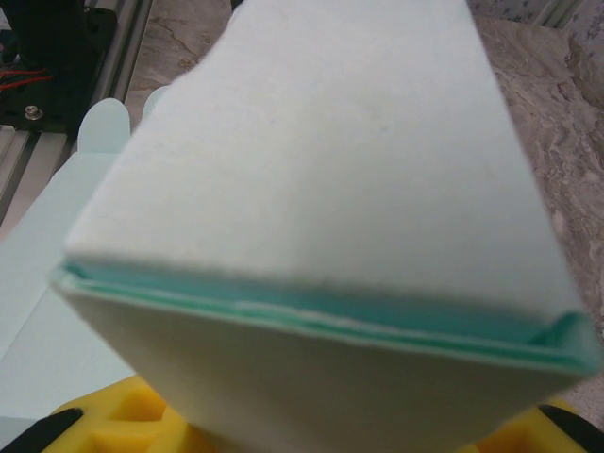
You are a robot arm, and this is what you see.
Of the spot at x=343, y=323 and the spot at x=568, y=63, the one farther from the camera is the spot at x=568, y=63.
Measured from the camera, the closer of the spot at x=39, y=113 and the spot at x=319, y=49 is the spot at x=319, y=49.
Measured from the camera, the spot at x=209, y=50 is 44.1 cm away.
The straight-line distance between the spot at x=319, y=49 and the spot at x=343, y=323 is 4.2 cm.
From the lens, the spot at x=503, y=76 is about 53.5 cm away.
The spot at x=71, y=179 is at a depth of 29.5 cm.
